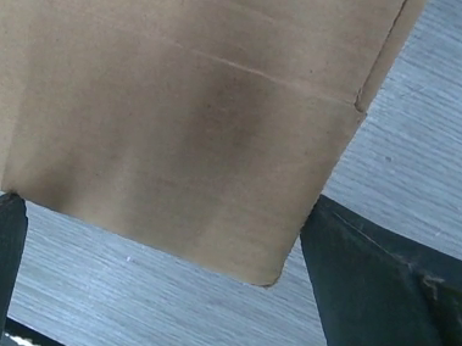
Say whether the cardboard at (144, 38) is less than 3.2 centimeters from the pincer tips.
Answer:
no
